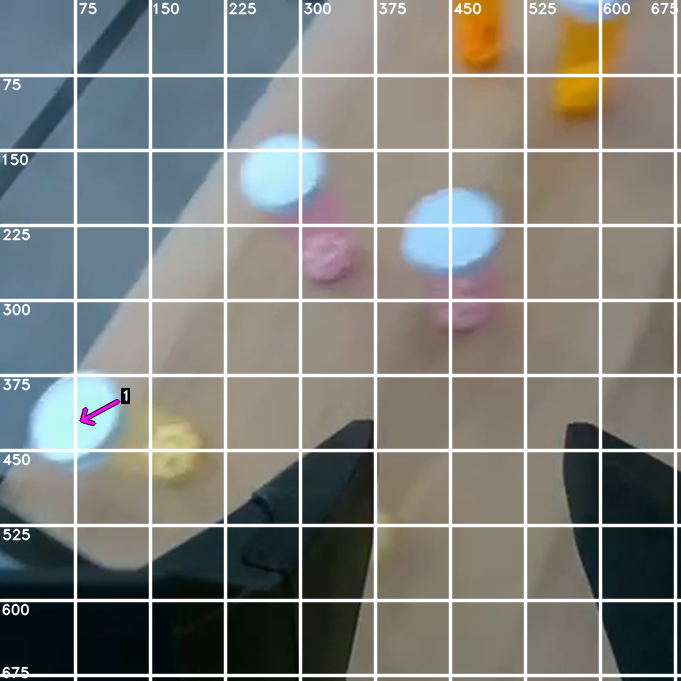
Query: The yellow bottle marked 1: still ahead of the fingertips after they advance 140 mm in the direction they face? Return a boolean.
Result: False
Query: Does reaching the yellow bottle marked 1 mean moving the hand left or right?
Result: left
